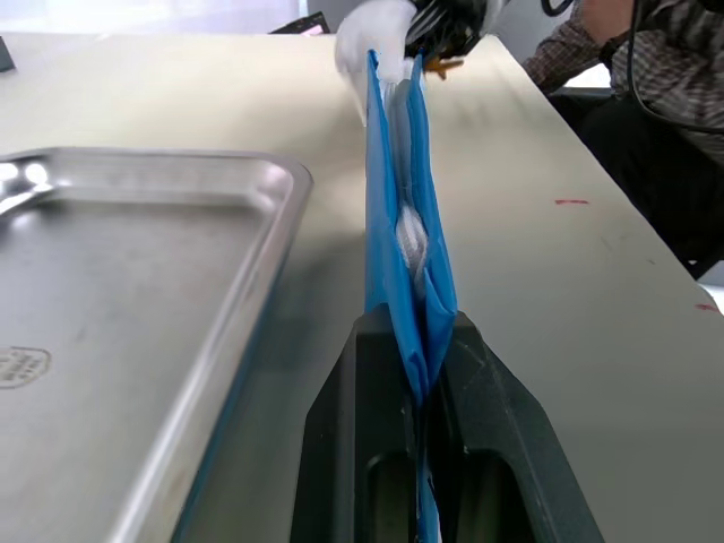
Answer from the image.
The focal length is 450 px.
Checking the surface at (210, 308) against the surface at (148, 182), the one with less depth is the surface at (210, 308).
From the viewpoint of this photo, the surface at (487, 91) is 450 millimetres away.
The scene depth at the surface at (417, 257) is 83 millimetres.
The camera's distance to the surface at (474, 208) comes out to 276 millimetres.
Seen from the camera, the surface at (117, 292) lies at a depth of 211 millimetres.
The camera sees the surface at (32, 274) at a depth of 222 millimetres.
